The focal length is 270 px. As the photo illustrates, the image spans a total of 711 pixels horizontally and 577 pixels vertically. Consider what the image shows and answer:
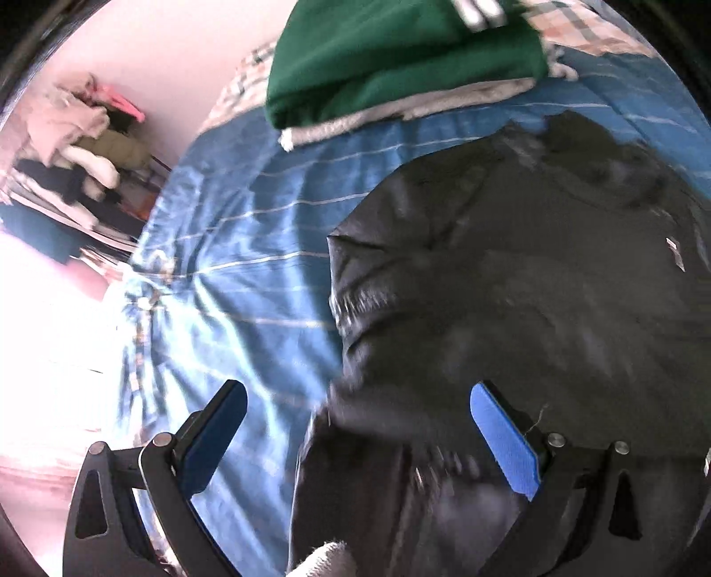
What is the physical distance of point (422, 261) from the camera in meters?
0.180

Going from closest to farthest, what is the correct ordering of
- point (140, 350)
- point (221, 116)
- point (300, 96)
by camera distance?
point (300, 96)
point (140, 350)
point (221, 116)

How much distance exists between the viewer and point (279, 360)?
21.4 centimetres

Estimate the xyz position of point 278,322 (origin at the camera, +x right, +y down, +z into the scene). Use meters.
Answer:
(-0.069, 0.018, 0.227)

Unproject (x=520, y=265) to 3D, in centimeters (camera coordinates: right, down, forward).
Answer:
(11.0, -2.5, 16.2)

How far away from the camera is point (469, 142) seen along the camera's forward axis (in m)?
0.196

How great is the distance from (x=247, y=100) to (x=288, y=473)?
65.1 cm

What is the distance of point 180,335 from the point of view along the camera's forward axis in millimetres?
282

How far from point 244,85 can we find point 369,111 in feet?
1.741

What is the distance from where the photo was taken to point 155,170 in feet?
3.626

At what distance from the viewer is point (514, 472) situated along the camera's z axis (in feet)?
0.198

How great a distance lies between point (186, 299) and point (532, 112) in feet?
1.489

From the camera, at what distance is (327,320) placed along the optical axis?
208 mm

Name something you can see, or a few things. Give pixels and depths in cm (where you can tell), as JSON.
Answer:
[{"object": "black leather jacket", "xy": [533, 284], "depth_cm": 15.6}, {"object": "folded green garment", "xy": [400, 58]}, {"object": "blue striped bedsheet", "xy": [249, 275], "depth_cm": 25.7}]

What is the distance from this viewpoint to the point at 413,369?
0.159 metres

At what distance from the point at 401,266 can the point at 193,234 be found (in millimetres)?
313

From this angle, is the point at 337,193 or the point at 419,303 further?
the point at 337,193

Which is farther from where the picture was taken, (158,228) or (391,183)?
(158,228)
